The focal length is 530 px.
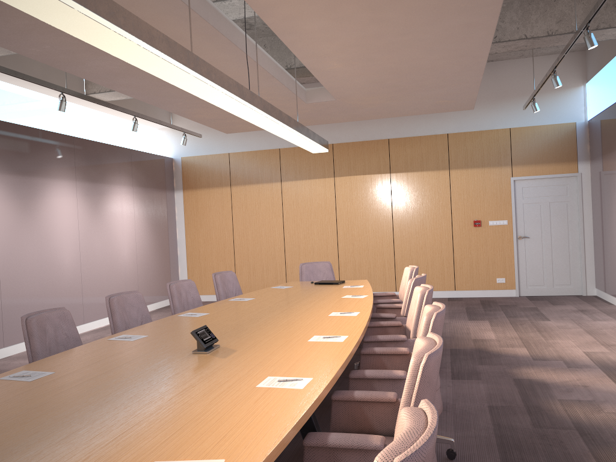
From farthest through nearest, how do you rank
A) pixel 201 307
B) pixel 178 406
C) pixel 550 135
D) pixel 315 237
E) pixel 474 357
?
pixel 315 237 → pixel 550 135 → pixel 474 357 → pixel 201 307 → pixel 178 406

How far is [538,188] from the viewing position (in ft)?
31.3

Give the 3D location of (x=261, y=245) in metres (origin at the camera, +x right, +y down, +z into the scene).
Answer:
(-0.94, 0.29, 10.81)

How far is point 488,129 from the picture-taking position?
9.69 metres

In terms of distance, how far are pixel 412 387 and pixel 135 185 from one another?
8620mm

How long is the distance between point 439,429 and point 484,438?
324mm

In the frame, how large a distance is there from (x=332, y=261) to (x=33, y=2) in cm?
867

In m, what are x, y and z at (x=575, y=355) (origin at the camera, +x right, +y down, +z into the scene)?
(2.76, 1.29, 5.51)

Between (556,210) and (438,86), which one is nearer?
(438,86)

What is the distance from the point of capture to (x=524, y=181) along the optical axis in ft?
31.5

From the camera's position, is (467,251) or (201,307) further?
(467,251)

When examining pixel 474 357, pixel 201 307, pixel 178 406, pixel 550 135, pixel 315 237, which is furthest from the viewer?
pixel 315 237

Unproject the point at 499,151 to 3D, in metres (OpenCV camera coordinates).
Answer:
(3.46, -1.44, 9.64)

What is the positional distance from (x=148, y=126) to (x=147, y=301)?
3.61 metres

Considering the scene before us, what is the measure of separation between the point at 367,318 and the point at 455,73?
3273mm

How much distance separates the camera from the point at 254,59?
5128 mm

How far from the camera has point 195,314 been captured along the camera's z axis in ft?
15.4

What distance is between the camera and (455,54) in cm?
526

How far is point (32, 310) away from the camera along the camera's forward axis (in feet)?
23.8

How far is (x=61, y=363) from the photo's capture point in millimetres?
3159

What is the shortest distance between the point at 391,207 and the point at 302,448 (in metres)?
7.03

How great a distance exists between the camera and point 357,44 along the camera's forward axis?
4.81m

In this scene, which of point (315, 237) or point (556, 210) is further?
point (315, 237)
